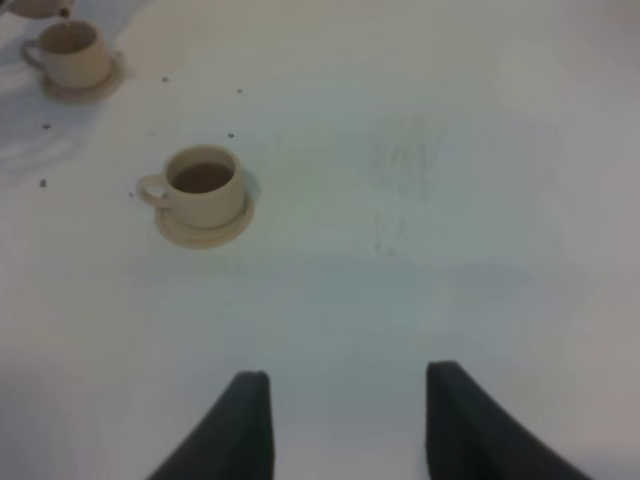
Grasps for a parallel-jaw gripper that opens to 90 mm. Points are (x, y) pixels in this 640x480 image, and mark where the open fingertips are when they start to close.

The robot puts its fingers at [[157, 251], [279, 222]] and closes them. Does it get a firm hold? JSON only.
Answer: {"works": false, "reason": "slips"}

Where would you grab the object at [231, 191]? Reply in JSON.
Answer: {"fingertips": [[151, 223], [255, 169]]}

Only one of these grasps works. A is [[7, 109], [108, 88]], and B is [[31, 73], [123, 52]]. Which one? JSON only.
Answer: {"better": "B", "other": "misses"}

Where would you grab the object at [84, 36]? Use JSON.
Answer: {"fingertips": [[30, 70], [125, 57]]}

